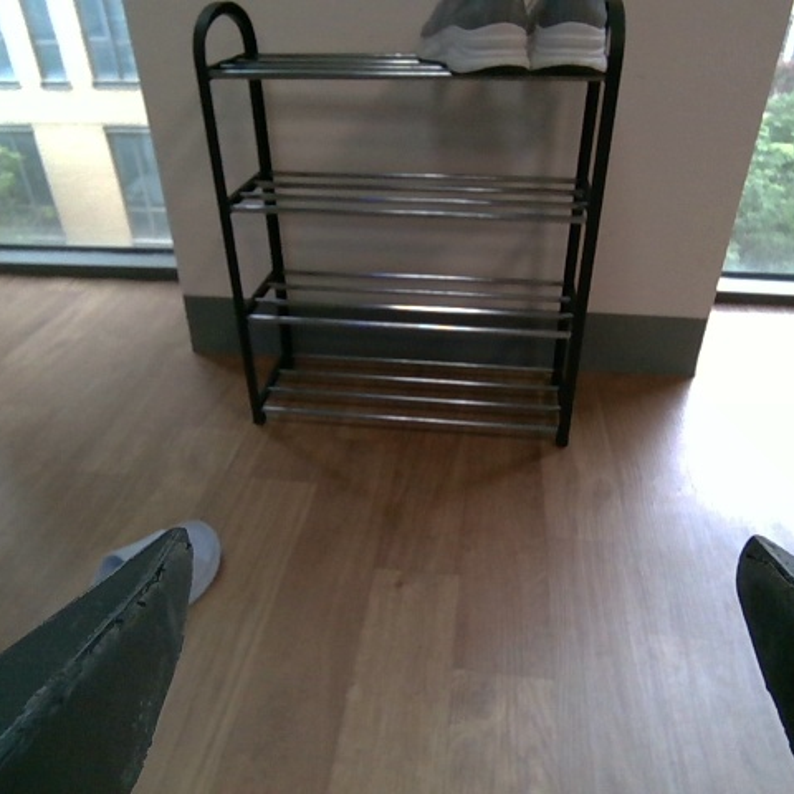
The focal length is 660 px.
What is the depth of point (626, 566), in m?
0.782
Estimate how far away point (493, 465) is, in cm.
94.5
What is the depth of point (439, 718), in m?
0.624
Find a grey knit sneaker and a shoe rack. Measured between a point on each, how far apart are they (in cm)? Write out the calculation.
Grey knit sneaker: pixel (468, 33), depth ≈ 67.2 cm
Shoe rack: pixel (450, 397), depth ≈ 110.4 cm
Offset in the image plane ≈ 37.0 cm
Depth offset = 110.4 - 67.2 = 43.2 cm
Distance = sqrt(offset in the image plane^2 + depth offset^2) = sqrt(37.0^2 + 43.2^2) = 56.9 cm
